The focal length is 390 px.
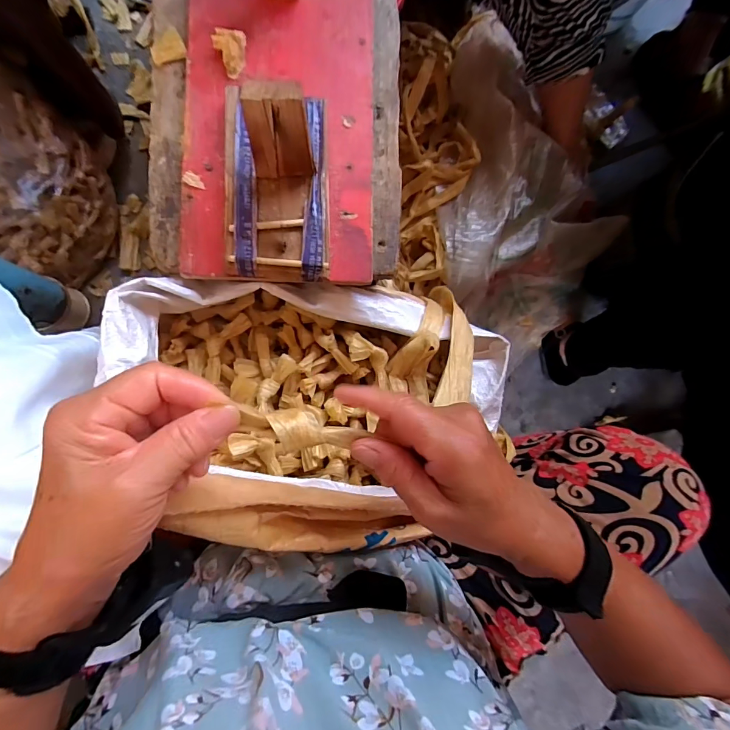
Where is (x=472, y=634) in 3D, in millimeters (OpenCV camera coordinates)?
(100, 251, 366)

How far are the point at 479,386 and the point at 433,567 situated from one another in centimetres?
18.9

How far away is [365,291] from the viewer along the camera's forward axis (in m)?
0.394

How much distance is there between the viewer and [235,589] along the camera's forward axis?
1.044ft

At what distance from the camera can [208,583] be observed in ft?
1.094

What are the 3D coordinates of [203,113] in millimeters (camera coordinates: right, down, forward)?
(-143, -222, 347)

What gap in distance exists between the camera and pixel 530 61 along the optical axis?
0.620 m

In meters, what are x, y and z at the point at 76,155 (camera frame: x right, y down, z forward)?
(-0.451, -0.328, 0.614)

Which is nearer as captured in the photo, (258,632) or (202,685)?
(202,685)

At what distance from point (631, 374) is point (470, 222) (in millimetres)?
518

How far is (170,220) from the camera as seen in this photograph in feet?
1.139

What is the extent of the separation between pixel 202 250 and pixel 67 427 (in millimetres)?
210

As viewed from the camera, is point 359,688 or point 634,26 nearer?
point 359,688

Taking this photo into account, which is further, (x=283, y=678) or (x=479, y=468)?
(x=283, y=678)

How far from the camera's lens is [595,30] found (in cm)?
55.5

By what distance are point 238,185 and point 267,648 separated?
0.347 metres

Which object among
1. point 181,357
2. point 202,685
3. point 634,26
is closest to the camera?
point 202,685

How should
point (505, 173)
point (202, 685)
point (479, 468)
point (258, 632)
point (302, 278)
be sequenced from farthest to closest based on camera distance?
point (505, 173) → point (302, 278) → point (258, 632) → point (202, 685) → point (479, 468)

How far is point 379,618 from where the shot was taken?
0.300m

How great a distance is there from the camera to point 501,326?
32.52 inches

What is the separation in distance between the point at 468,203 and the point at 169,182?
0.516m

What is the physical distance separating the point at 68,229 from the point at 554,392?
940 millimetres

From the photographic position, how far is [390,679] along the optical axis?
248 mm
